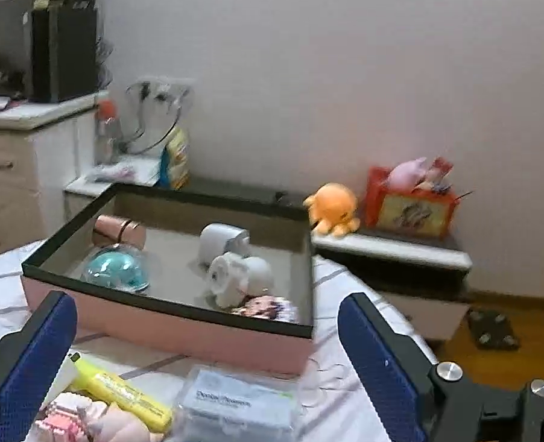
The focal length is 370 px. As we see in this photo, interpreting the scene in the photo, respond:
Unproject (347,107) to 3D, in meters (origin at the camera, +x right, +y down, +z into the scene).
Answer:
(0.297, -0.420, 1.346)

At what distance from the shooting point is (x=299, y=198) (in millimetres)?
1419

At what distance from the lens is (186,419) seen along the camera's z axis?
226mm

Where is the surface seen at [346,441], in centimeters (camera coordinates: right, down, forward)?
(6.6, 17.3, 25.4)

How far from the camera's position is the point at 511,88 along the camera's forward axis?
4.021 ft

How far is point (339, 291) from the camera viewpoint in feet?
1.417

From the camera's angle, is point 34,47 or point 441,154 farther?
point 441,154

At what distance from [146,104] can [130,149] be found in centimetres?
21.7

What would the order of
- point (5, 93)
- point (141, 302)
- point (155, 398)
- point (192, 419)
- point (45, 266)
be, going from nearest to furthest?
point (192, 419) < point (155, 398) < point (141, 302) < point (45, 266) < point (5, 93)

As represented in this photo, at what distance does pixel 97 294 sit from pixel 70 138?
1.097 meters

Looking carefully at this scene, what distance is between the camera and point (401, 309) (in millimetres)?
1223

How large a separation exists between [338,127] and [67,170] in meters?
1.030

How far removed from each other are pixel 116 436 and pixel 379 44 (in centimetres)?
139.1

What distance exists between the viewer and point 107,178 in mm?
1269

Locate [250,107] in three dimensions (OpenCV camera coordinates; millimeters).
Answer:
(-75, -436, 1382)

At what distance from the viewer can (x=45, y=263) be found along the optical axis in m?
0.331

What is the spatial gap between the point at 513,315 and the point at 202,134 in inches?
67.72

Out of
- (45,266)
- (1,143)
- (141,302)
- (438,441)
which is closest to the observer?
(438,441)

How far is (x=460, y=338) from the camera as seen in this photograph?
138.9cm

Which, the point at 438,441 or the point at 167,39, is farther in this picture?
the point at 167,39

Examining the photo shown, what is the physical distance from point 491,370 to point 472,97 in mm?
1064

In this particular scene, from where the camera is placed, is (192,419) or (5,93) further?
(5,93)

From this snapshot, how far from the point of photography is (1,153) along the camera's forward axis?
3.194 ft
